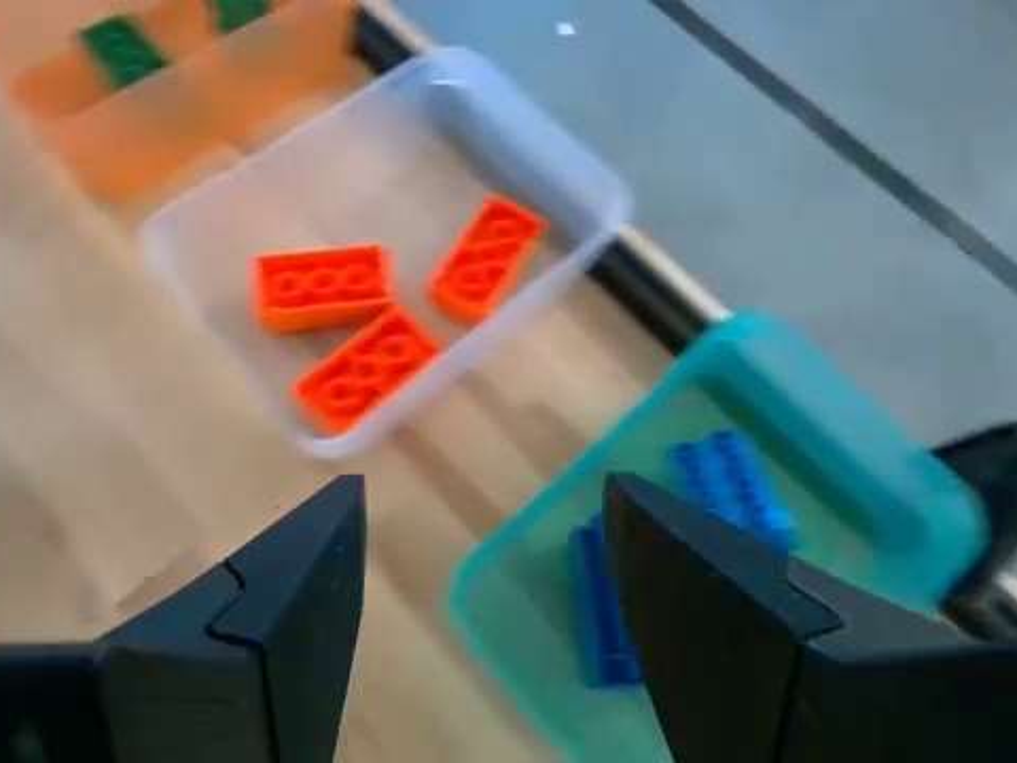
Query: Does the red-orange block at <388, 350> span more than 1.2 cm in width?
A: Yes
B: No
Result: A: Yes
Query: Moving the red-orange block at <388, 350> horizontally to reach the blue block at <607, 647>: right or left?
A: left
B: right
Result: B: right
